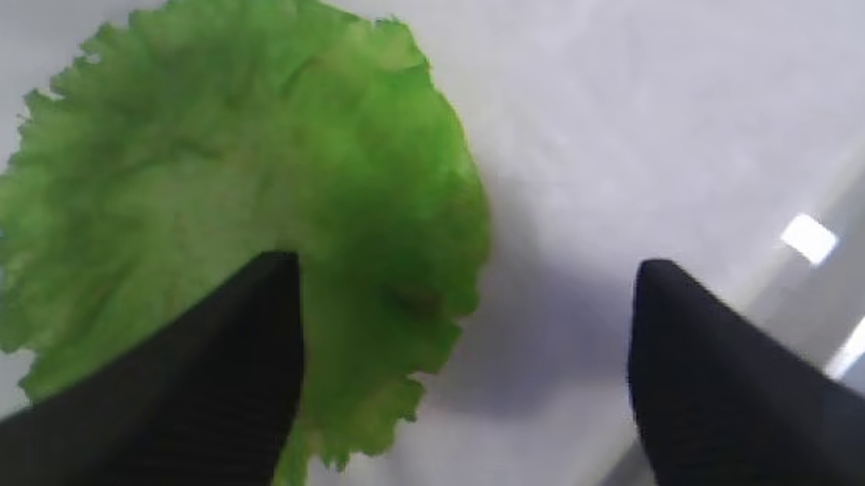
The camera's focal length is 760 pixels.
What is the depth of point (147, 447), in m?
0.067
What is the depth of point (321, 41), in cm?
17.4
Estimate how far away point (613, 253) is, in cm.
17.7
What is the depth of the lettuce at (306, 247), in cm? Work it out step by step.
Real size ~ 11.9 cm
Endpoints: (20, 131), (471, 314)
Size in the image = sqrt((471 - 20)**2 + (314 - 131)**2) = 487 px
Depth = focal length * real size / size in the image = 760 * 11.9 / 487 = 18.6 cm
